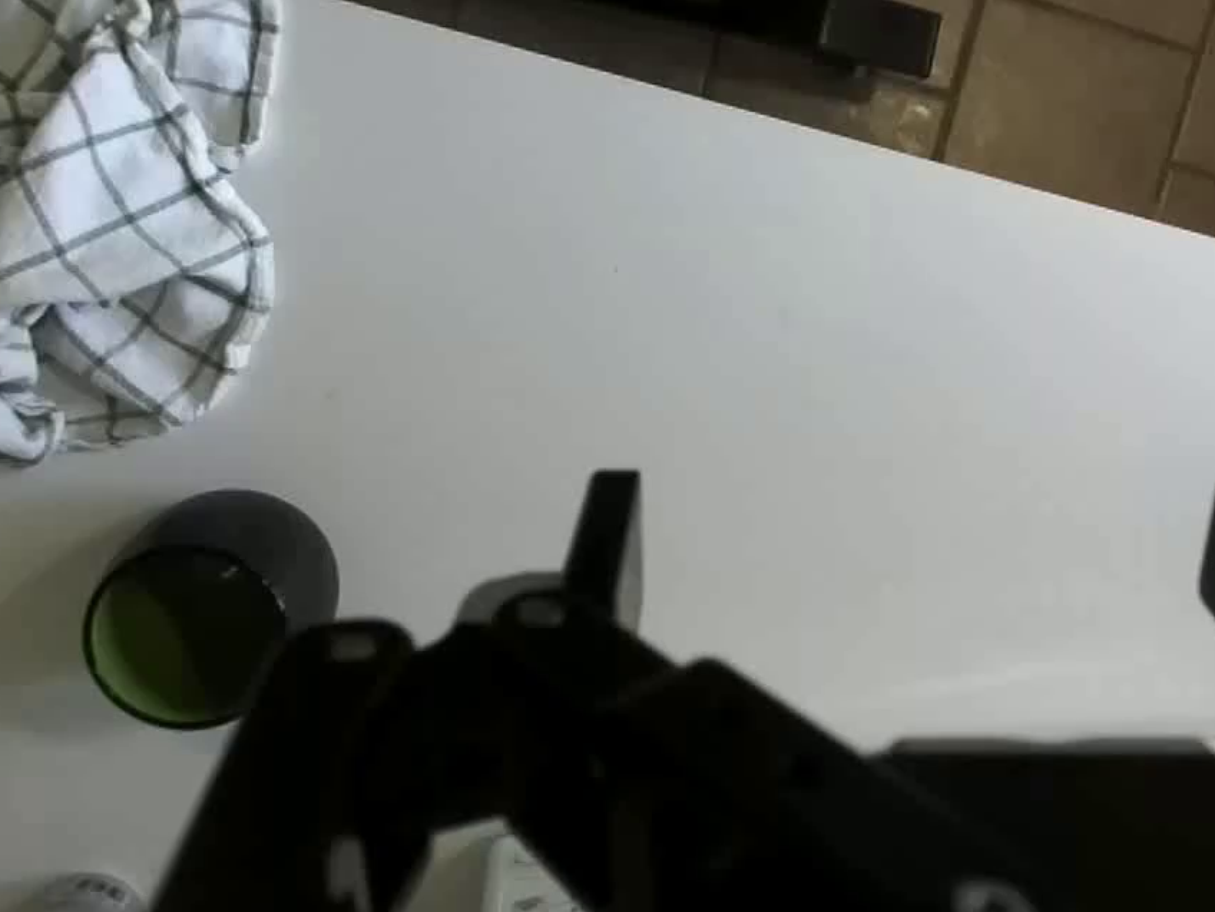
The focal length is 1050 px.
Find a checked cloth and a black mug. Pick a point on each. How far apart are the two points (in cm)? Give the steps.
Checked cloth: at (37, 257), depth ≈ 48.8 cm
Black mug: at (222, 580), depth ≈ 46.6 cm
Gap in the image plane ≈ 17.5 cm
Depth gap = 48.8 - 46.6 = 2.2 cm
Distance = √(gap in the image plane² + depth gap²) = √(17.5² + 2.2²) = 17.6 cm
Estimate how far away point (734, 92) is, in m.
1.20
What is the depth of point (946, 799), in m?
0.09
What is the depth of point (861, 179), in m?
0.58
